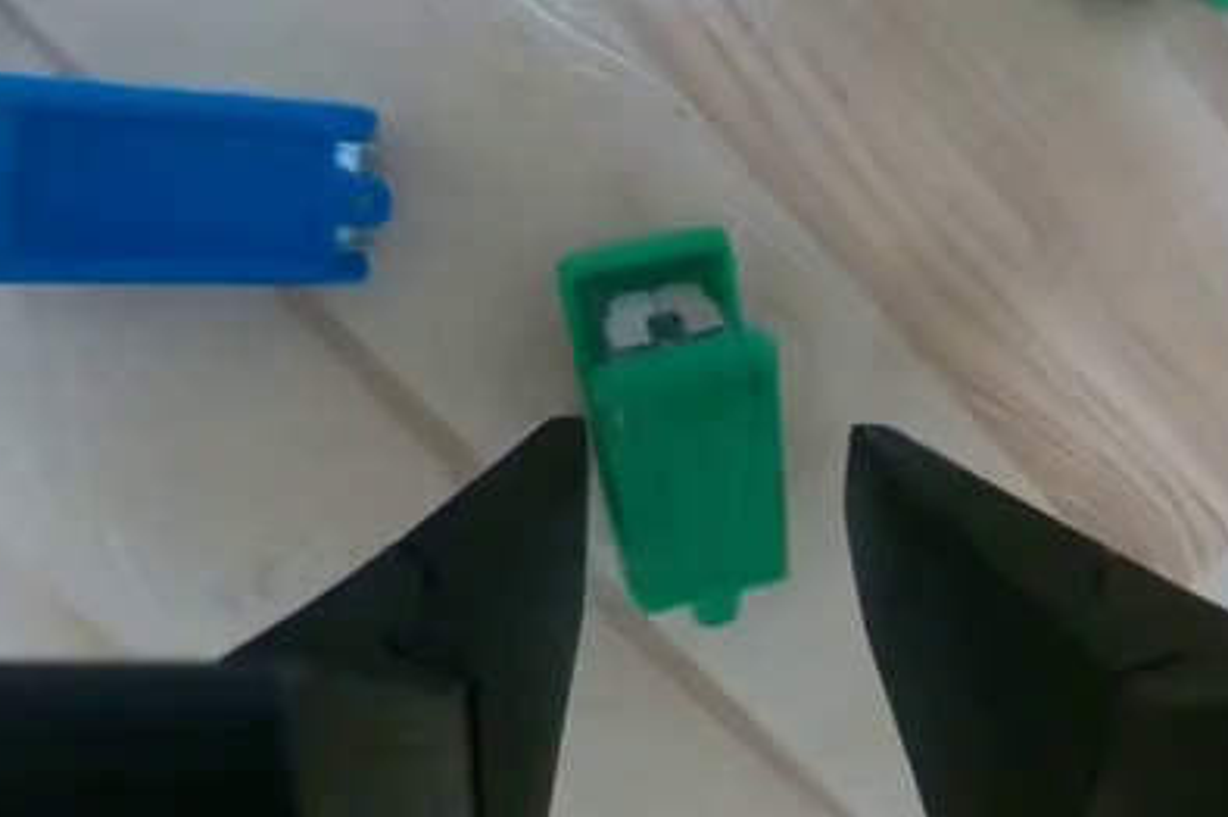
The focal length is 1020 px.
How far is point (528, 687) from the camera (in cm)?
7.5
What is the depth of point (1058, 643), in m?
0.06
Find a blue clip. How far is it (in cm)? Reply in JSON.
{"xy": [73, 179], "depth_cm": 8.4}
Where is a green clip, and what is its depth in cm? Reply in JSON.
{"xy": [674, 363], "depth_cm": 9.7}
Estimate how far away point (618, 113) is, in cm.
11.0
